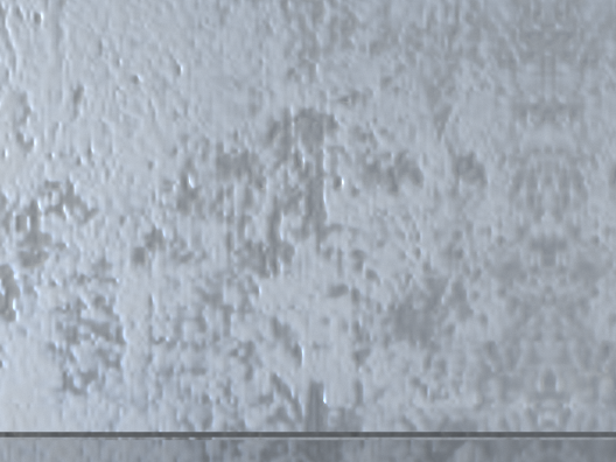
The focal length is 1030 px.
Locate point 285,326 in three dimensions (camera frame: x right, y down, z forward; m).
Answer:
(-0.01, 0.06, 0.64)

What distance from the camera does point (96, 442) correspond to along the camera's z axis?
44cm

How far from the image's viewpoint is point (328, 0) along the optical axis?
0.64m

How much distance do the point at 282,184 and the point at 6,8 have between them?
0.66ft

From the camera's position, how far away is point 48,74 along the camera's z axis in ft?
2.04

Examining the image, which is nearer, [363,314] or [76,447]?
[76,447]

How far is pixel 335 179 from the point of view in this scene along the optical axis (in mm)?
641

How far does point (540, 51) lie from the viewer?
65 centimetres

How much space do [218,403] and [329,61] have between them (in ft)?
0.73

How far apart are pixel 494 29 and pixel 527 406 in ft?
0.76

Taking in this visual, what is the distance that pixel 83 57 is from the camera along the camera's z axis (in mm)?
622

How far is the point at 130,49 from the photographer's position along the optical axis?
0.63 metres

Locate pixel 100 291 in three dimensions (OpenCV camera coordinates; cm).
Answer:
(-13, 4, 63)

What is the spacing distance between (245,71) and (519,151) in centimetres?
18

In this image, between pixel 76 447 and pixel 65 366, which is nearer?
pixel 76 447

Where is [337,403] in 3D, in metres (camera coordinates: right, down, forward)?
(0.02, 0.11, 0.65)

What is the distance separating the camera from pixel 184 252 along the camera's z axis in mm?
633

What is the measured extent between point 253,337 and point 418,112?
6.8 inches

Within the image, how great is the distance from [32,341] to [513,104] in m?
0.33

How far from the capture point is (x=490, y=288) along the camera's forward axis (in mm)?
654
